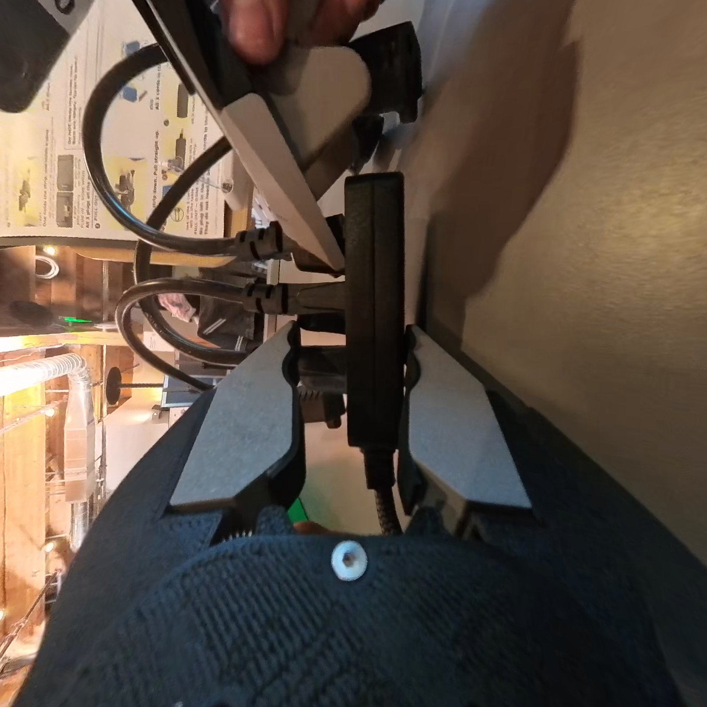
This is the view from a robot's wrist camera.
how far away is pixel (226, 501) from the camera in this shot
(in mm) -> It's roughly 62 millimeters from the lens.
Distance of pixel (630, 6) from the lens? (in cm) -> Depth: 7.4 centimeters.
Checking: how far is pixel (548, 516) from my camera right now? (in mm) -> About 60 millimeters.
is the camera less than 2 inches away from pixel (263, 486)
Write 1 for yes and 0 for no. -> 0
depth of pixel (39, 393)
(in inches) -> It's 154.2 inches away.
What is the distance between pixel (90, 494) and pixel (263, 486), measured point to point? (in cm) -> Close to 638.0 centimeters.
